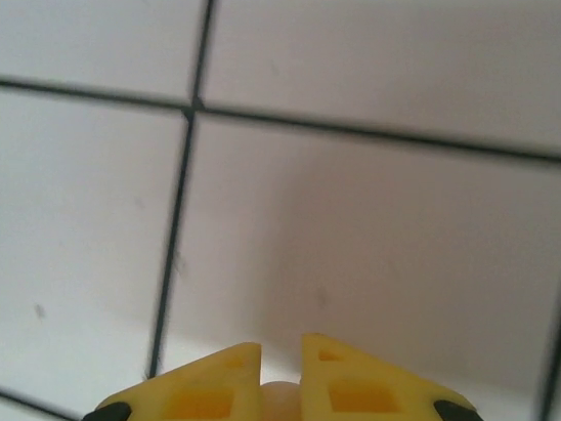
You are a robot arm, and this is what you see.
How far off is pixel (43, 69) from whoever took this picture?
12 centimetres

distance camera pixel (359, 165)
10 centimetres

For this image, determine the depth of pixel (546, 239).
9 centimetres

